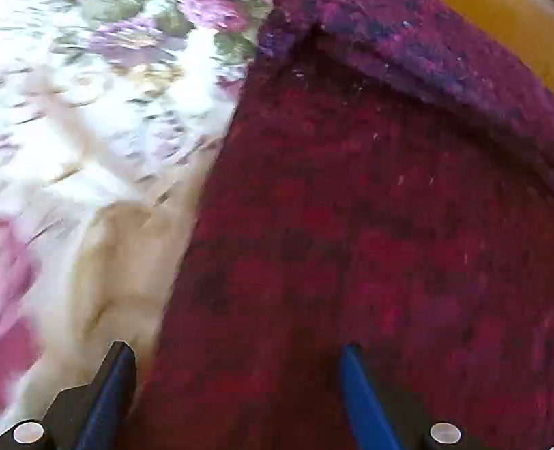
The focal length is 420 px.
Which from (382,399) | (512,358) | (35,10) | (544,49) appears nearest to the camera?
(382,399)

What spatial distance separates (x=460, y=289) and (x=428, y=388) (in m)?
0.050

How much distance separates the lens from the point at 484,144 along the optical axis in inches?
10.04

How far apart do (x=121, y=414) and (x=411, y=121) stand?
8.48 inches

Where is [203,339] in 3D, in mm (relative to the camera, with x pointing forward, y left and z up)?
(108, 19, -30)

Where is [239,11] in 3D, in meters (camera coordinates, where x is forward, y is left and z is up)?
(0.280, 0.024, 0.157)

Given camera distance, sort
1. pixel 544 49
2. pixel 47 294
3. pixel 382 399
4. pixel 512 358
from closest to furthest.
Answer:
pixel 382 399 → pixel 47 294 → pixel 512 358 → pixel 544 49

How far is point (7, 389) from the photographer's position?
90mm

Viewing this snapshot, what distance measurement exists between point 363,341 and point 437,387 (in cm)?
3.2

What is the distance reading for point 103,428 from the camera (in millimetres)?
76

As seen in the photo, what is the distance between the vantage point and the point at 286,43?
0.757 feet

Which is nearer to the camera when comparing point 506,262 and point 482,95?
point 506,262

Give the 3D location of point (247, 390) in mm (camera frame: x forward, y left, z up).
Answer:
(103, 7, -43)

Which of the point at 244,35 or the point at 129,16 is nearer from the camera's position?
the point at 129,16

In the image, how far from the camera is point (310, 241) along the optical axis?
144 mm

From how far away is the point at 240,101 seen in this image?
0.641 ft

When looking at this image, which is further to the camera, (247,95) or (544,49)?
(544,49)

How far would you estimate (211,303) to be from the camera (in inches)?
4.54

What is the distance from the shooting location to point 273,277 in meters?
0.128

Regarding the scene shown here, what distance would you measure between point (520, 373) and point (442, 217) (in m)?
0.079

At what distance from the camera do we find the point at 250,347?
111mm

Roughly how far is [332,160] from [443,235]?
59 millimetres

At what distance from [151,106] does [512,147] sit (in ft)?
0.760
